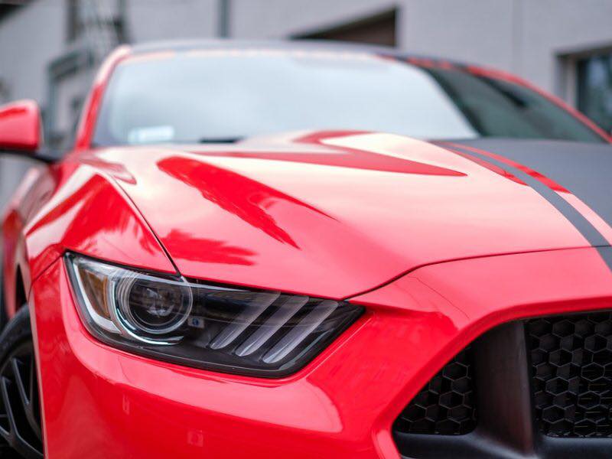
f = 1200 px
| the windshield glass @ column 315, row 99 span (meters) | 1.33 |
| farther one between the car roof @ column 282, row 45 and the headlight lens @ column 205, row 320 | car roof |
